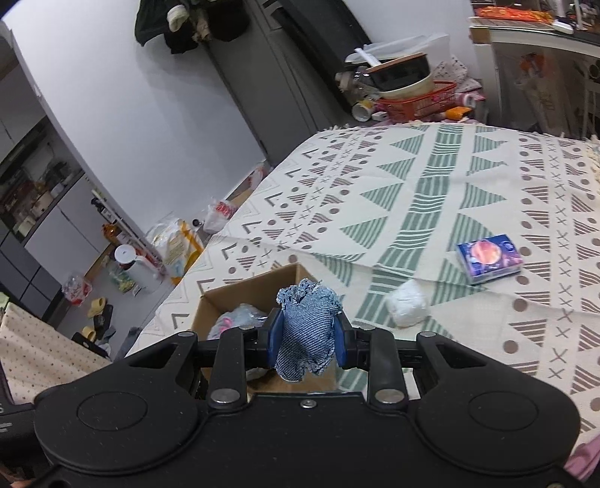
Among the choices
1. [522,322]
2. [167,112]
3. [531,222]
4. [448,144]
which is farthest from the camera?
[167,112]

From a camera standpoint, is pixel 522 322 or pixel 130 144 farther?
pixel 130 144

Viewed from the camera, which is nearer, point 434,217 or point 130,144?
point 434,217

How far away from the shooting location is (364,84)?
2.356 feet

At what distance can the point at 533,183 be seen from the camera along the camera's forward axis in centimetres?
31.9

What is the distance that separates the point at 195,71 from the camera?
4.121 feet

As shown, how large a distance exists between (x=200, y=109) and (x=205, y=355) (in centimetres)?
160.3

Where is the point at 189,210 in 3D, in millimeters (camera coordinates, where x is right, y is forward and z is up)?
(-649, 1428, 203)

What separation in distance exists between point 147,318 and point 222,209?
70.9 centimetres

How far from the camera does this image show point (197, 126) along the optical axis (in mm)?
1361

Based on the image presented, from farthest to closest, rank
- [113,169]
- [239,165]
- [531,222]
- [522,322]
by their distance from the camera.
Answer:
[239,165], [113,169], [531,222], [522,322]

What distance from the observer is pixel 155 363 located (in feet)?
0.25

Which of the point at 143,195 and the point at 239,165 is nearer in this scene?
the point at 143,195

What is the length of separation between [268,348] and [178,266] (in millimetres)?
1306

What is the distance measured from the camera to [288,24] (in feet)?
2.09

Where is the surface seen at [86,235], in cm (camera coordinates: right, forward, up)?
(-192.4, 186.7, 10.1)

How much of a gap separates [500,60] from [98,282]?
2.81 m

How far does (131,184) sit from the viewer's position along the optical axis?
45.53 inches

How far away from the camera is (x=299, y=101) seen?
1289mm

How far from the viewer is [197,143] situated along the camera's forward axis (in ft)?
4.56

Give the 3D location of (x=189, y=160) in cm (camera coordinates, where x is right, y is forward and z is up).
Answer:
(-64.3, 137.2, 47.1)

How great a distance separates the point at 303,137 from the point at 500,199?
1296 mm

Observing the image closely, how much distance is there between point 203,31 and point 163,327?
4.200 ft
